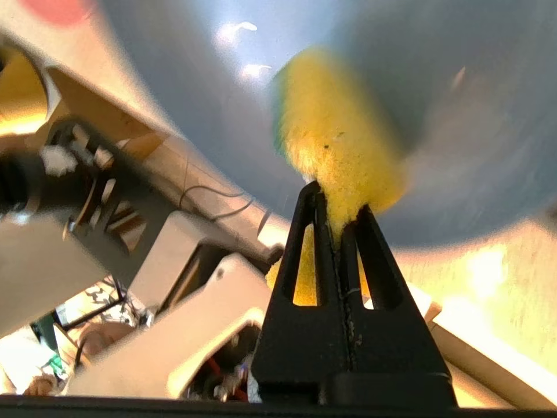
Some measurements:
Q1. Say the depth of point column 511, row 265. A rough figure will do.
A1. 25 centimetres.

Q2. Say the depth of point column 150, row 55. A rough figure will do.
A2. 19 centimetres.

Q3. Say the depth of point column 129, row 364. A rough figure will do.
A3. 26 centimetres.

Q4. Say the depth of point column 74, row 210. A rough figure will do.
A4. 50 centimetres.

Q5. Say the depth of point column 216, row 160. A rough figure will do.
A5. 20 centimetres.

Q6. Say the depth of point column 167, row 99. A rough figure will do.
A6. 19 centimetres.

